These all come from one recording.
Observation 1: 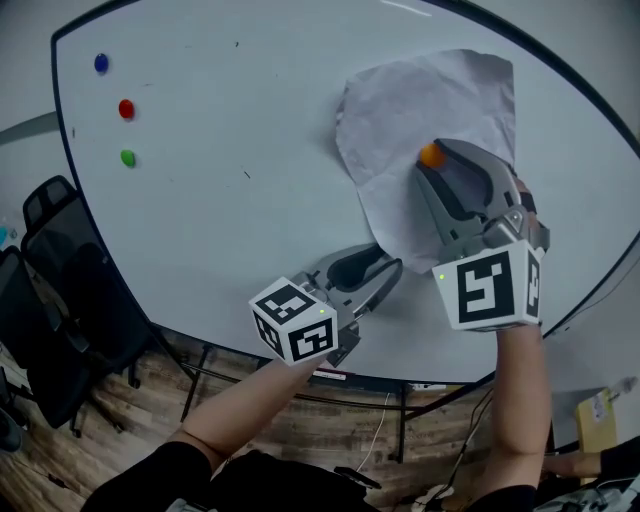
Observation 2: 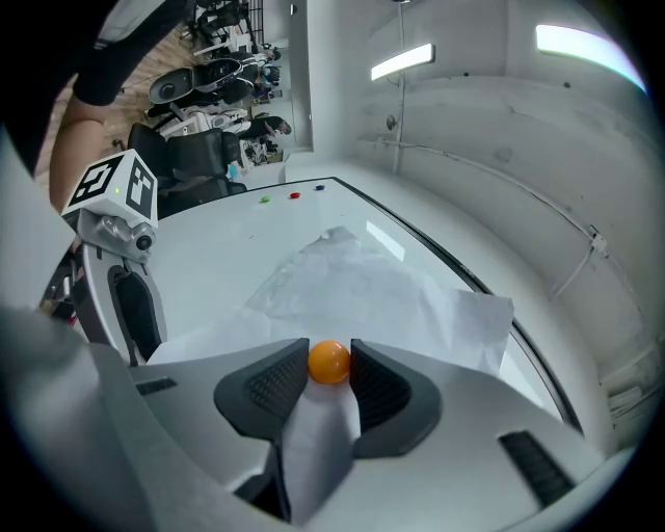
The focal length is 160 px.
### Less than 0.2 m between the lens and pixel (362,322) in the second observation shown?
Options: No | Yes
Yes

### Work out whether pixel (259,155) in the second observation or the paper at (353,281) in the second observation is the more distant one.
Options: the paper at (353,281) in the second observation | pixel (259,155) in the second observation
pixel (259,155) in the second observation

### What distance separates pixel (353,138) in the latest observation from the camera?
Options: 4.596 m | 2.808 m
2.808 m

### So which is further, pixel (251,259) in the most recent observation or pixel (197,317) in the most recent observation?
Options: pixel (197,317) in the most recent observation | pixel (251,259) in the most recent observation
pixel (251,259) in the most recent observation

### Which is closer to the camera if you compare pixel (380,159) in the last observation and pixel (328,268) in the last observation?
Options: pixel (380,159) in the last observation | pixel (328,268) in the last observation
pixel (328,268) in the last observation

